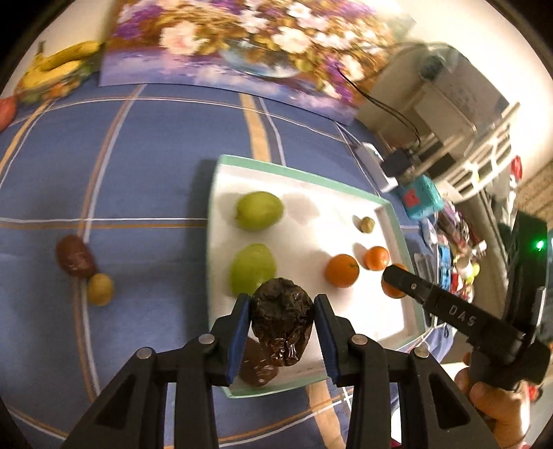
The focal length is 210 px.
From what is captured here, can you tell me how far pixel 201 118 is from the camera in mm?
255

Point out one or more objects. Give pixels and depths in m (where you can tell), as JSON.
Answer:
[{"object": "dark wrinkled fruit", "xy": [282, 325], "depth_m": 0.108}, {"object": "flower painting", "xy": [241, 45]}, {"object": "brown fruit", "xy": [75, 256]}]

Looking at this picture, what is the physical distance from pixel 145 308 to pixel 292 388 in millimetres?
134

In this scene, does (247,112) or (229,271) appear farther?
(247,112)

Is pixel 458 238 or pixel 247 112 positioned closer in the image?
pixel 247 112

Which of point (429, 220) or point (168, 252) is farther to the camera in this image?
point (429, 220)

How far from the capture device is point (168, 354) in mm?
68

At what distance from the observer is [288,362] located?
0.365 ft

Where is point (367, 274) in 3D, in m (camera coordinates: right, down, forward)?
(0.119, 0.044, 0.268)

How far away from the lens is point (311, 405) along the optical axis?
0.535ft

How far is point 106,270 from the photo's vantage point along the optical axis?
0.451ft

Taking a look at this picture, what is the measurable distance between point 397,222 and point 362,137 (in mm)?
306

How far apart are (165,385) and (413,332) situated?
0.328 meters

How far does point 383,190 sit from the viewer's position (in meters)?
0.398

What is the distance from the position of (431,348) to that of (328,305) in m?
0.350

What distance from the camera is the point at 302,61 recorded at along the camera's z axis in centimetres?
30.4

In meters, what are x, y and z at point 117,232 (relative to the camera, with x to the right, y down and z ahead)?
(-0.150, -0.010, 0.154)

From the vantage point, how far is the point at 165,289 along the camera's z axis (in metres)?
0.158
